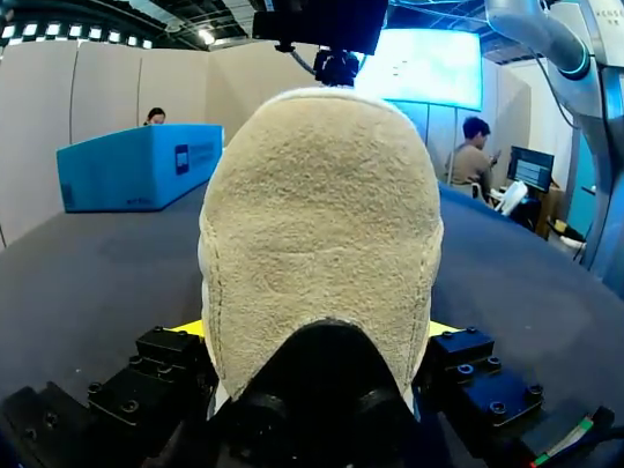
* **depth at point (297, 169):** 6.6cm
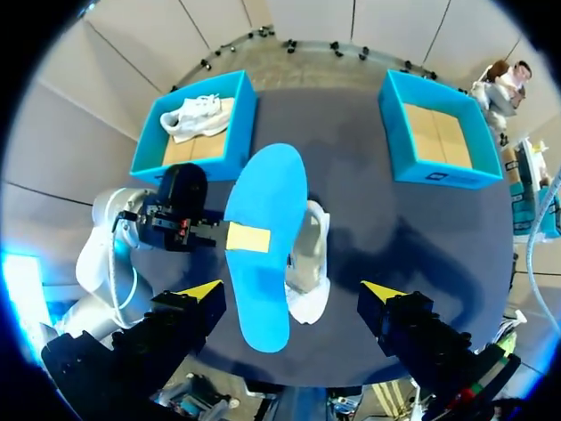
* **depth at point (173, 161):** 58.1cm
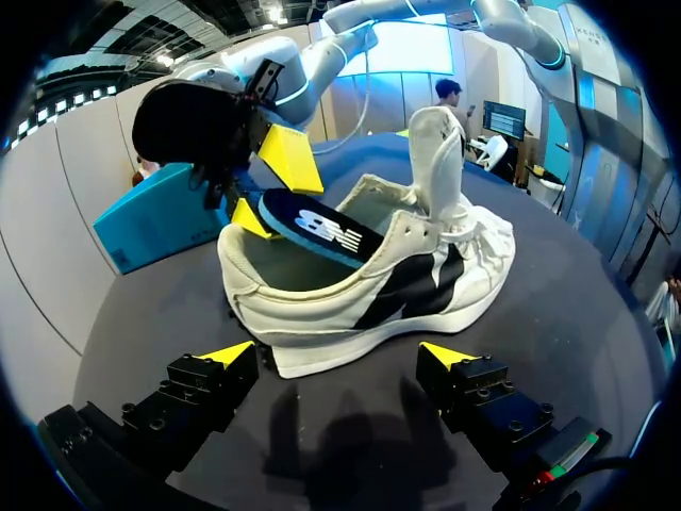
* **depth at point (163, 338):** 20.5cm
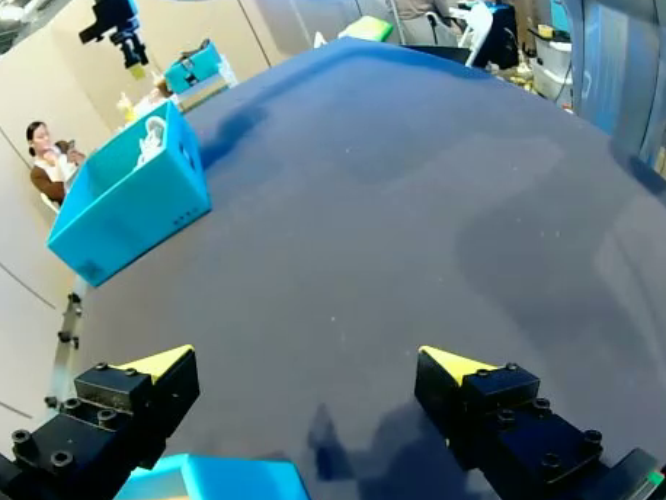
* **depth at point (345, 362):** 28.2cm
